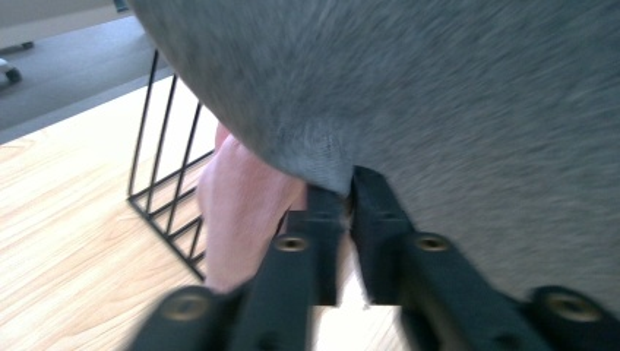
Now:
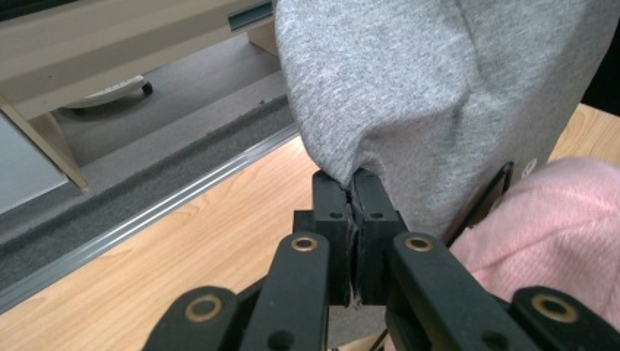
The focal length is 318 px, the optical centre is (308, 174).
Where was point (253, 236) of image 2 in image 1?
[99, 162]
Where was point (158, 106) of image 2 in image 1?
[29, 95]
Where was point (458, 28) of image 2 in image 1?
out of view
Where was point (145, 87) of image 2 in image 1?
[10, 73]
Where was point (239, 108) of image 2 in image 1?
hidden
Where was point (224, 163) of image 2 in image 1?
hidden
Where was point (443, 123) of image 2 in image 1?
out of view
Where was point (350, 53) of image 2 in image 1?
out of view
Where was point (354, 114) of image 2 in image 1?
out of view
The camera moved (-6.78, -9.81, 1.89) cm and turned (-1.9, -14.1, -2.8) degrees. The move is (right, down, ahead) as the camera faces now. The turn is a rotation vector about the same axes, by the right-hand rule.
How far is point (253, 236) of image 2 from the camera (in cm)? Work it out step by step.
Match in image 1: (99, 162)
Lens distortion: small
With the camera's turn undone = (99, 162) rotated by (1.9, 14.1, 2.8) degrees = (198, 146)
Disparity in y = 146 - 236 = -90 px
Pixels from centre = 146 - 174 = -28 px
Depth = (focal length · move down - pixels from centre · move ahead) / disparity = (318 · (-9.81) - (-28) · 1.89) / (-90) = (-3119.58 - (-52.92)) / (-90) = -3066.66 / (-90) = 34.1 cm
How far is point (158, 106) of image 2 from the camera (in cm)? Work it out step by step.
Match in image 1: (29, 95)
Lens distortion: small
With the camera's turn undone = (29, 95) rotated by (1.9, 14.1, 2.8) degrees = (147, 87)
Disparity in y = 87 - 106 = -19 px
Pixels from centre = 87 - 174 = -87 px
Depth = (focal length · move down - pixels from centre · move ahead) / disparity = (318 · (-9.81) - (-87) · 1.89) / (-19) = (-3119.58 - (-164.43)) / (-19) = -2955.15 / (-19) = 155.5 cm
